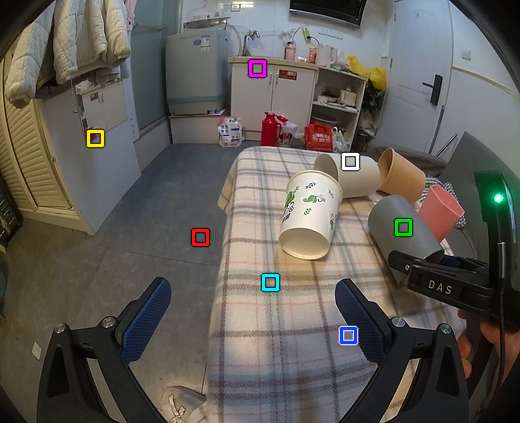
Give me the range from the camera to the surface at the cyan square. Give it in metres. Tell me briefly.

0.191 m or so.

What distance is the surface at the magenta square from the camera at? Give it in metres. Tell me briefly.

It's roughly 1.292 m from the lens.

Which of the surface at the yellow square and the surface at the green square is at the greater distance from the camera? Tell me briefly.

It would be the surface at the yellow square.

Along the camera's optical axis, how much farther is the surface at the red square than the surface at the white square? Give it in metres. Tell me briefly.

Close to 0.634 m.

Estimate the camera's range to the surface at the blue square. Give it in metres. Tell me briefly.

Roughly 0.150 m.

